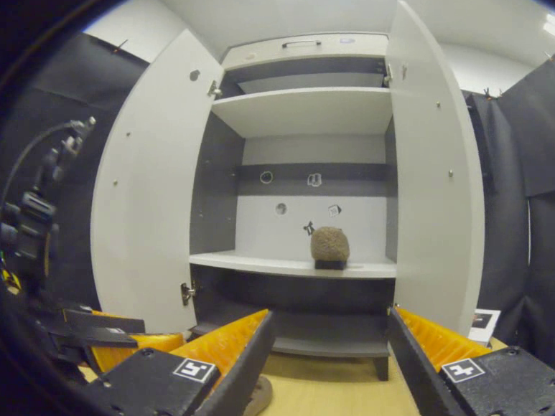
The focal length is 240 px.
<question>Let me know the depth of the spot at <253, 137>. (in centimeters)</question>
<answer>80.2</answer>
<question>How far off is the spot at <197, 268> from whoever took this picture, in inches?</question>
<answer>21.2</answer>
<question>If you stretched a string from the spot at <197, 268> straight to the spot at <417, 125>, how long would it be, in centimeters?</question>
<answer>57.4</answer>
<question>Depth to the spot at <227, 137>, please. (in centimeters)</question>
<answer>69.5</answer>
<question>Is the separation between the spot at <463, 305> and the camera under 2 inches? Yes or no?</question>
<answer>no</answer>
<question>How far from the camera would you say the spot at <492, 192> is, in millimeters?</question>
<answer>687</answer>
